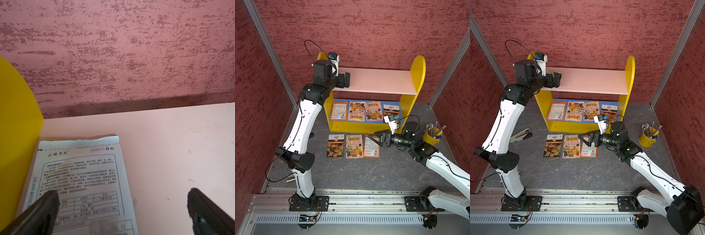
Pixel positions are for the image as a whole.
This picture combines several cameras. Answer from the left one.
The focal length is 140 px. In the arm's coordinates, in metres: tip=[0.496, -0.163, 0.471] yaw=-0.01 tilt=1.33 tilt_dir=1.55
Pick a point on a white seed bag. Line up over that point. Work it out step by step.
White seed bag: at (81, 177)
Going straight down, the gripper lands at: (120, 217)
Gap right in the image: about -0.043 m
Gap up in the image: about 0.034 m
Image right, in the arm's axes = (cos(yaw), sin(yaw)) = (cos(-0.01), sin(-0.01)) = (1.000, -0.010)
Image up, in the arm's axes = (-sin(yaw), cos(yaw)) = (0.010, 1.000)
Move = gap right * image right + gap up * image up = -0.043 * (1.000, -0.010) + 0.034 * (0.010, 1.000) = (-0.043, 0.034) m
Target = tip + move = (0.496, -0.163) + (-0.043, 0.034) = (0.453, -0.129) m
Distance to move = sqrt((-0.043)^2 + 0.034^2) = 0.055 m
Lined up before the move (within 0.02 m)? 0.055 >= 0.02, so no
